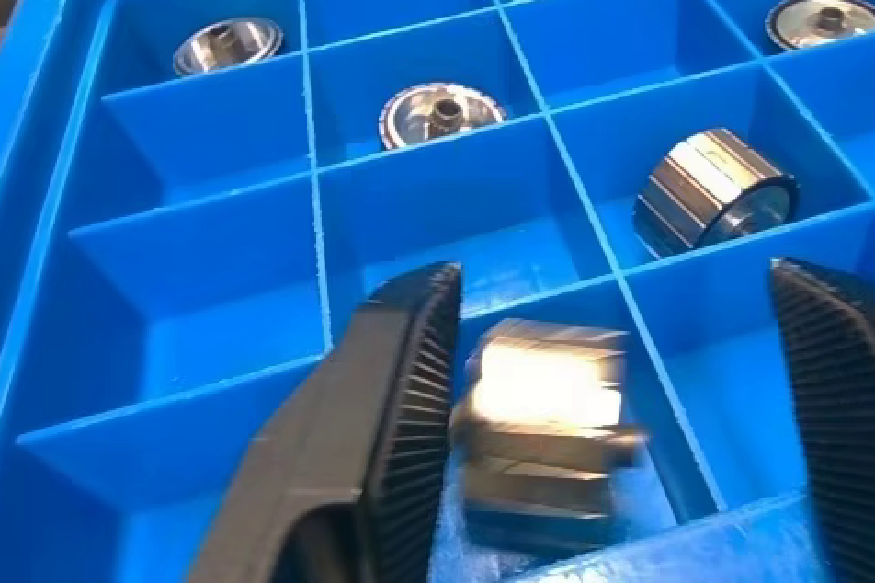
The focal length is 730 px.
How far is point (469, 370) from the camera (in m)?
0.13
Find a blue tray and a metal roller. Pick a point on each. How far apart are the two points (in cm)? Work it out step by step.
Blue tray: at (171, 240), depth ≈ 15.8 cm
Metal roller: at (712, 192), depth ≈ 16.0 cm
Gap across the image ≈ 11.8 cm
Depth gap = 16.0 - 15.8 = 0.2 cm
Straight-line distance = √(gap across the image² + depth gap²) = √(11.8² + 0.2²) = 11.8 cm
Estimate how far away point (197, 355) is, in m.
0.17
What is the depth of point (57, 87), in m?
0.17
